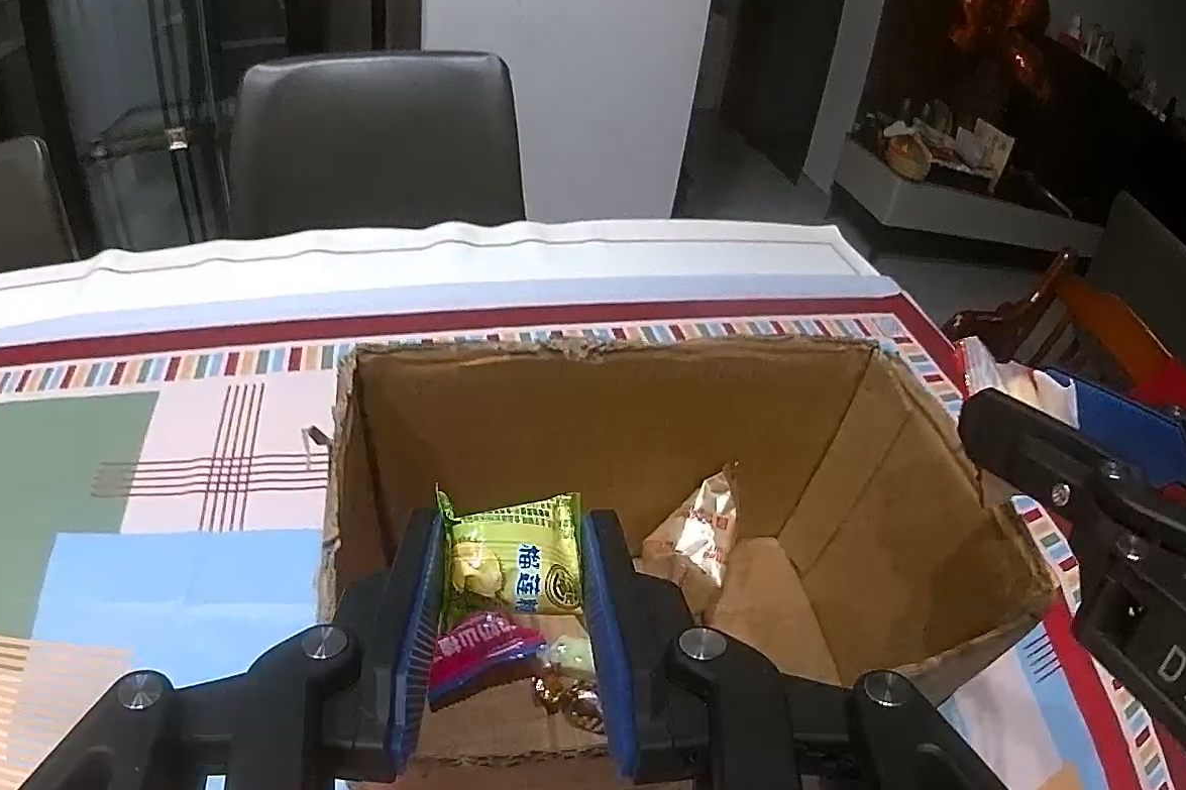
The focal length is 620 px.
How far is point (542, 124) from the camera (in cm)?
125.1
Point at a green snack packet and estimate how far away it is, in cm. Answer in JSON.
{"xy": [516, 556], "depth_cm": 11.6}
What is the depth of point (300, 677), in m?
0.067
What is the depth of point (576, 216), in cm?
141.9
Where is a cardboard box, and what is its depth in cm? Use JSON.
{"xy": [874, 556], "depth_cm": 24.8}
